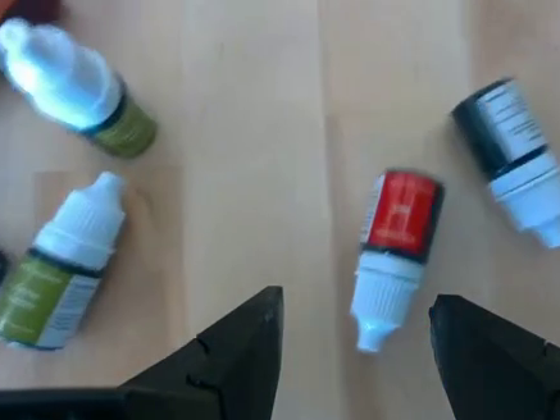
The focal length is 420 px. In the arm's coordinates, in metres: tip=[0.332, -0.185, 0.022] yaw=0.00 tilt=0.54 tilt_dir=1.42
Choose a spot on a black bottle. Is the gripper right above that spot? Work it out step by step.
Black bottle: at (509, 141)
Where the gripper would land: (358, 306)
Offset right in the picture ≈ 0.041 m
Offset up in the picture ≈ 0.045 m
Picture right, in the arm's axes = (cos(yaw), sin(yaw)) = (cos(0.00), sin(0.00)) = (1.000, 0.000)
Picture up, in the arm's axes = (-sin(yaw), cos(yaw)) = (0.000, 1.000)
Move = offset right × picture right + offset up × picture up = 0.041 × (1.000, 0.000) + 0.045 × (0.000, 1.000) = (0.041, 0.045) m
Target = tip + move = (0.332, -0.185) + (0.041, 0.045) = (0.373, -0.140) m
Length of the move = √(0.041² + 0.045²) = 0.061 m
Lined up (within 0.02 m)? 0.061 ≥ 0.02, so no
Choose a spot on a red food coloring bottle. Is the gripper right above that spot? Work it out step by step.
Red food coloring bottle: at (394, 231)
Where the gripper would land: (358, 306)
Offset right in the picture ≈ 0.009 m
Offset up in the picture ≈ 0.020 m
Picture right, in the arm's axes = (cos(yaw), sin(yaw)) = (cos(0.00), sin(0.00)) = (1.000, 0.000)
Picture up, in the arm's axes = (-sin(yaw), cos(yaw)) = (0.000, 1.000)
Move = offset right × picture right + offset up × picture up = 0.009 × (1.000, 0.000) + 0.020 × (0.000, 1.000) = (0.009, 0.020) m
Target = tip + move = (0.332, -0.185) + (0.009, 0.020) = (0.341, -0.165) m
Length of the move = √(0.009² + 0.020²) = 0.022 m
Lined up (within 0.02 m)? 0.022 ≥ 0.02, so no
